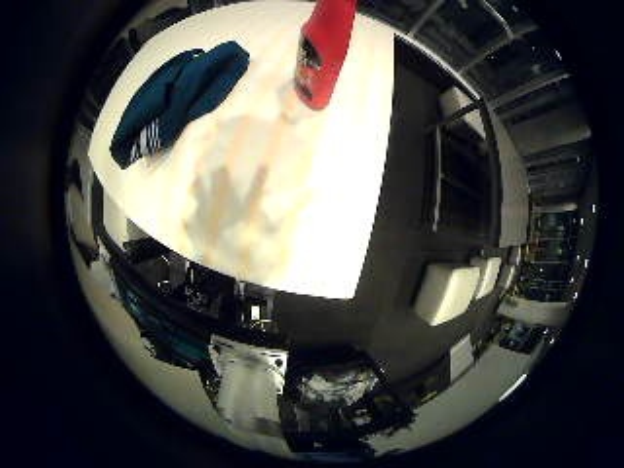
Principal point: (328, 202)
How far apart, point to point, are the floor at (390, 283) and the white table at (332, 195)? 1106 millimetres
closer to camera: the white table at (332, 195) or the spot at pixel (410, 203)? the white table at (332, 195)
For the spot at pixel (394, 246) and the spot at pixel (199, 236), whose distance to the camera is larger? the spot at pixel (394, 246)
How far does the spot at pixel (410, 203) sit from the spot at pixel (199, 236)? 1219 millimetres
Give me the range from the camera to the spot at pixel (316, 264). 234 millimetres
